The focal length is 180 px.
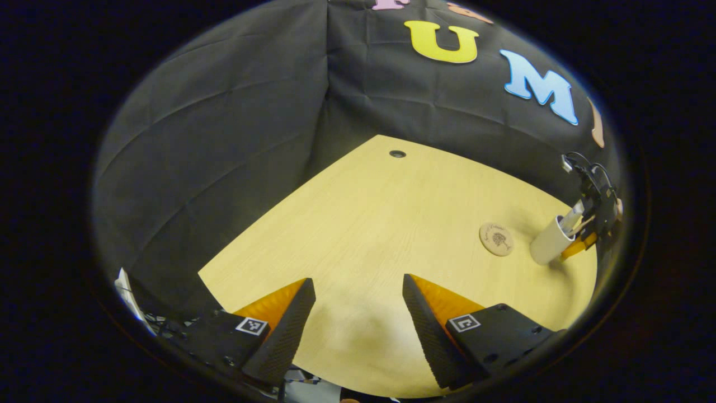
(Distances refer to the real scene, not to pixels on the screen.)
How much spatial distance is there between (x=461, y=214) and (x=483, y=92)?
2.087 feet

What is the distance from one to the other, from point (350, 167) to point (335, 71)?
71.9 centimetres

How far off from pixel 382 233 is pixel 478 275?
0.685 feet

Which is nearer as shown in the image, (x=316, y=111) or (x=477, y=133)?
(x=477, y=133)

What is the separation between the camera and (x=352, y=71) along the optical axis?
66.5 cm

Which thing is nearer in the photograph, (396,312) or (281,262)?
(396,312)

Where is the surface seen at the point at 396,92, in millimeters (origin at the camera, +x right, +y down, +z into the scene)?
(180, -590, 660)

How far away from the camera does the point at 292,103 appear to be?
0.64m

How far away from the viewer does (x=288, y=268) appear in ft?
0.85

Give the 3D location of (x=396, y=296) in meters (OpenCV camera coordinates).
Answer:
(0.057, 0.158, 0.228)

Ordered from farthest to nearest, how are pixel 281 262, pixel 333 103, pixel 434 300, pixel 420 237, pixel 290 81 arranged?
pixel 333 103
pixel 290 81
pixel 420 237
pixel 281 262
pixel 434 300

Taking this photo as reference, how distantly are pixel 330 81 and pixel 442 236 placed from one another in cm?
99.3

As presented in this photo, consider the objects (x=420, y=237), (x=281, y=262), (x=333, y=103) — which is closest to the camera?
(x=281, y=262)

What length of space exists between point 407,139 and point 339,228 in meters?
0.67

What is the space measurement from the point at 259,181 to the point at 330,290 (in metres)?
0.64

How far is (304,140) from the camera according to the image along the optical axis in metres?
0.82

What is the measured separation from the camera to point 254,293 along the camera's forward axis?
21.7cm

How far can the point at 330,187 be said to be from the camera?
43.0 centimetres

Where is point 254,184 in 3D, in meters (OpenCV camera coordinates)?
(-0.441, -0.089, 0.657)

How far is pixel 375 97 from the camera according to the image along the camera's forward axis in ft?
2.36

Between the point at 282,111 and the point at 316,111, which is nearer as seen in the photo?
the point at 282,111

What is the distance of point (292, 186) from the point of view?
876 mm

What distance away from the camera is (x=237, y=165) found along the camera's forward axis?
21.57 inches
